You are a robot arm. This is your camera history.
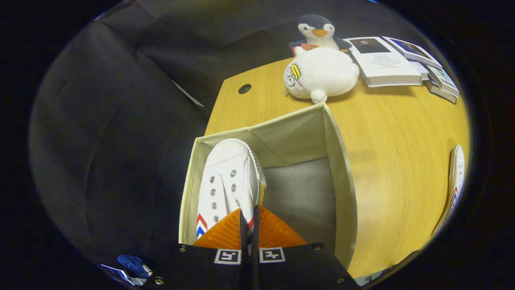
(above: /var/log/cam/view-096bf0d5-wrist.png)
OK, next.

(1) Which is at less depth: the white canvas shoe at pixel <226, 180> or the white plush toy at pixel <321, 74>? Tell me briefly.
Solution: Going with the white canvas shoe.
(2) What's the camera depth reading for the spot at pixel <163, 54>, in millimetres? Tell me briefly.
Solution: Approximately 549 millimetres.
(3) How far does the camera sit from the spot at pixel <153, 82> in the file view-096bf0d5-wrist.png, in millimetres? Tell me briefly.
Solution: About 615 millimetres.
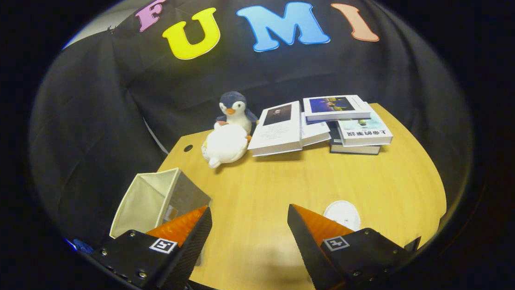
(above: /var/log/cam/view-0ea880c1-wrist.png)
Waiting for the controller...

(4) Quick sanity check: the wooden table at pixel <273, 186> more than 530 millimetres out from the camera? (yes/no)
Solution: no
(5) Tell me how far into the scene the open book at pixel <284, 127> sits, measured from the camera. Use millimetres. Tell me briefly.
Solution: Estimated at 483 millimetres.
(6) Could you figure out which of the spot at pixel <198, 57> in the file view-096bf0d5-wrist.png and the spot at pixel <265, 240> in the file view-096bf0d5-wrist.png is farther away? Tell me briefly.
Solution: Probably the spot at pixel <198, 57> in the file view-096bf0d5-wrist.png.
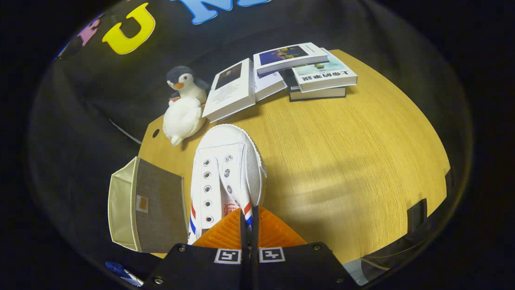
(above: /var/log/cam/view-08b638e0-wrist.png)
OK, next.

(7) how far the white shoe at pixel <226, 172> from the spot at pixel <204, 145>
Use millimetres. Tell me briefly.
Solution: I get 55 millimetres.
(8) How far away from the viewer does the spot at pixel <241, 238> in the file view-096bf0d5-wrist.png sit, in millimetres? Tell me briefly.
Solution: It's 85 millimetres away.
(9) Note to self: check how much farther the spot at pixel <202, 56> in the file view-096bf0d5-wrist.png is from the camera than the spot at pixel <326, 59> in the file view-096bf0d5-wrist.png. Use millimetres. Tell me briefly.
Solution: 330 millimetres behind.
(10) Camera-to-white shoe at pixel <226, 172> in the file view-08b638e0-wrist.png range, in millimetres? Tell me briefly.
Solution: Close to 154 millimetres.
